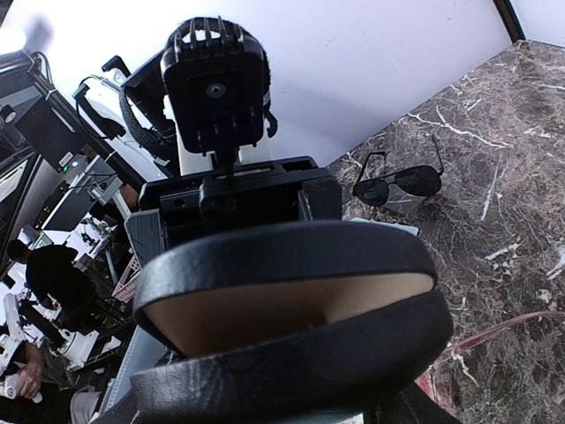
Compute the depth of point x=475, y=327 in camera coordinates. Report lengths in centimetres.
roughly 22.2 centimetres
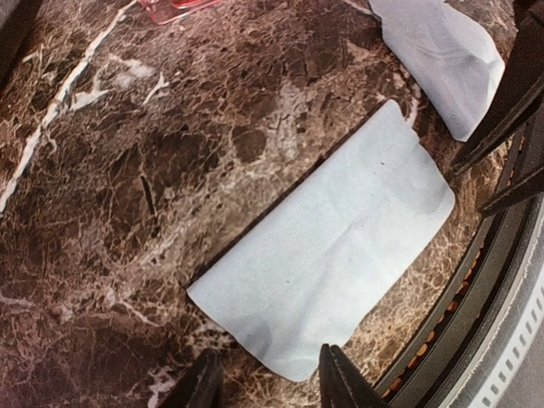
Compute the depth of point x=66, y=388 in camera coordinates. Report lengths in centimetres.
roughly 9.9 centimetres
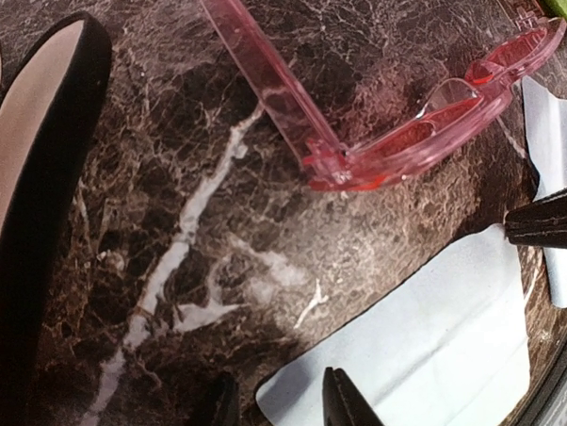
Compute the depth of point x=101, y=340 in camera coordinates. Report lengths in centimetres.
roughly 8.3 centimetres
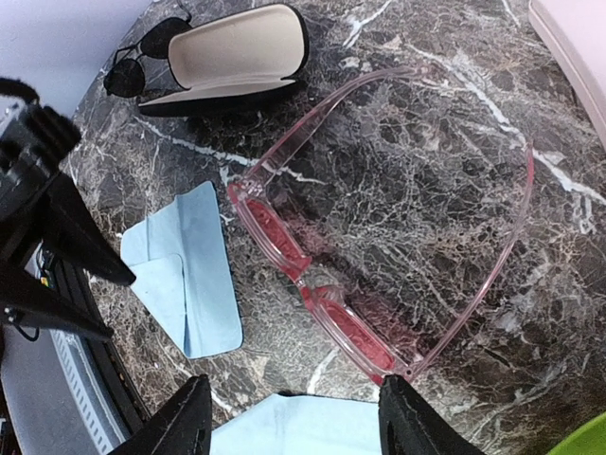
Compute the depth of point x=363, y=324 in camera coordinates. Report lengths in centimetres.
roughly 17.4 centimetres
